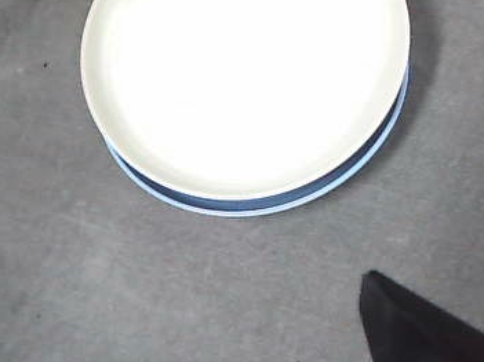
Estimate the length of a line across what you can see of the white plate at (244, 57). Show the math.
True size ≈ 20.5 cm
Edges: (83, 48), (408, 48)
Size in the image = 408 − 83 = 325 px
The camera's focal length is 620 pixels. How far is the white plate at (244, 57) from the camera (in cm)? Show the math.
Distance from the camera = focal length × true size / size in the image = 620 × 20.5 / 325 = 39.1 cm
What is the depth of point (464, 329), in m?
0.096
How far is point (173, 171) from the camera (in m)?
0.384
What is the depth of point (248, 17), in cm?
41.5
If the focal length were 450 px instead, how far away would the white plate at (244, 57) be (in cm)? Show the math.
Distance from the camera = focal length × true size / size in the image = 450 × 20.5 / 325 = 28.4 cm
